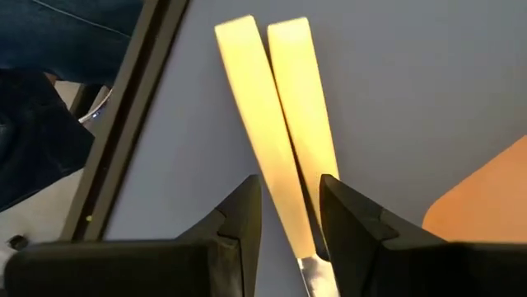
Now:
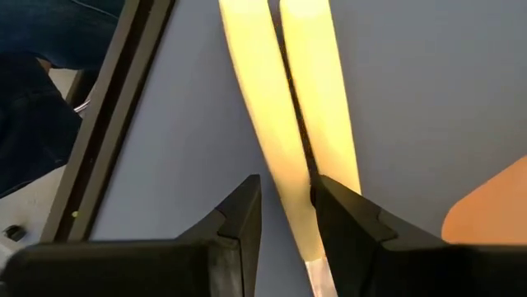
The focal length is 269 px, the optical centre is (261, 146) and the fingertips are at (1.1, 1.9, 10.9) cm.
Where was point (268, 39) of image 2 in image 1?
[260, 63]
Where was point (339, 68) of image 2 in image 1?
[320, 86]
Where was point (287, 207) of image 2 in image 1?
[279, 207]
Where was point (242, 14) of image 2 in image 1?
[236, 43]
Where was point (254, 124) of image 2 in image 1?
[250, 135]
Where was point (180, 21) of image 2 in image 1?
[183, 47]
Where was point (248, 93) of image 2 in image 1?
[244, 108]
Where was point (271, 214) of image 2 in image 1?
[267, 214]
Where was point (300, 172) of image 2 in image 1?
[291, 173]
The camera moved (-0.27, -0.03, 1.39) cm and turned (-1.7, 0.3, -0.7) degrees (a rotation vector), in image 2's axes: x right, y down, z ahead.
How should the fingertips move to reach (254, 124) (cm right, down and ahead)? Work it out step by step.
Same point in image 1: (250, 135)
Lens distortion: small
Corrected for the turn = (250, 135) rotated by (1.7, -0.3, 0.7) degrees = (249, 127)
Parallax in x = 249 − 254 = -5 px, too small to triangulate
Depth ≈ 10.6 cm
Right of the camera = (x − centre x) × depth / focal length = (254 − 261) × 10.6 / 269 = -0.3 cm
Down from the camera = (y − centre y) × depth / focal length = (124 − 146) × 10.6 / 269 = -0.9 cm
From the fingertips = (right, down, depth) − fingertips = (-0.3, -0.9, 10.6) − (1.1, 1.9, 10.9) = (-1.4, -2.8, -0.3) cm
Between the fingers? no
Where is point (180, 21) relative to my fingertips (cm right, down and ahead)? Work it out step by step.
Same point in image 1: (183, 47)
Lens distortion: small, but the point shifts too little to triangulate reliably
Depth ≈ 11.5 cm
Right of the camera = (x − centre x) × depth / focal length = (180 − 261) × 11.5 / 269 = -3.5 cm
Down from the camera = (y − centre y) × depth / focal length = (21 − 146) × 11.5 / 269 = -5.3 cm
From the fingertips = (right, down, depth) − fingertips = (-3.5, -5.3, 11.5) − (1.1, 1.9, 10.9) = (-4.6, -7.2, 0.6) cm
Between the fingers? no
